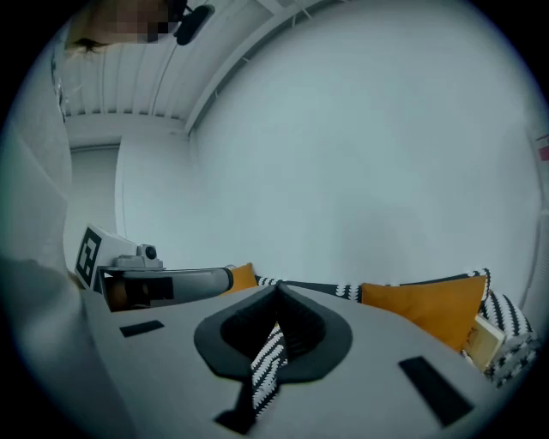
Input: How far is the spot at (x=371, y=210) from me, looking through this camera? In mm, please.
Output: The camera is 533 millimeters from the spot at (x=371, y=210).
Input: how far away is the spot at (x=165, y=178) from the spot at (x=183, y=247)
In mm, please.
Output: Approximately 928 millimeters.
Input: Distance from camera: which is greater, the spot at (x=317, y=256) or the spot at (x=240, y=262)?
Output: The spot at (x=240, y=262).
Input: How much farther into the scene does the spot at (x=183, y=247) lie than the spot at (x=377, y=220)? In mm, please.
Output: by 886 millimeters
